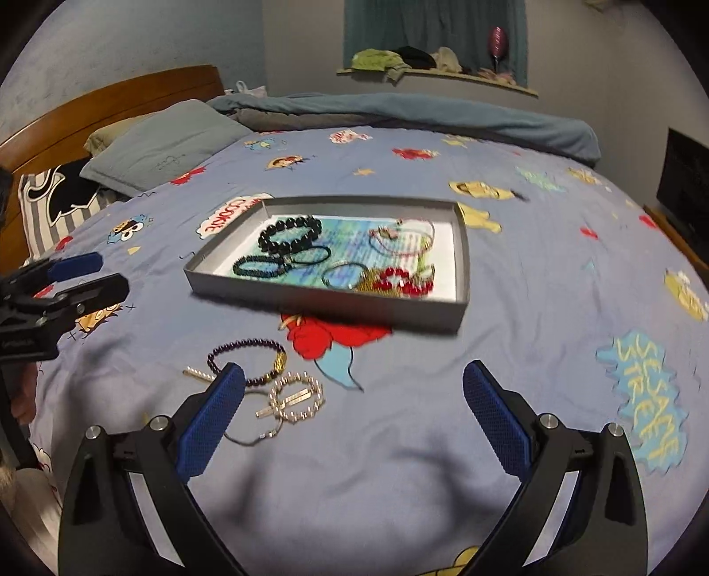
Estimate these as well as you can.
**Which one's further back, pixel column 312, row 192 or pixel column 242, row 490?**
pixel column 312, row 192

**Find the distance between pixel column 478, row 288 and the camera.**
25.2 cm

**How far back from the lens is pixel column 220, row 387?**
9.0 cm

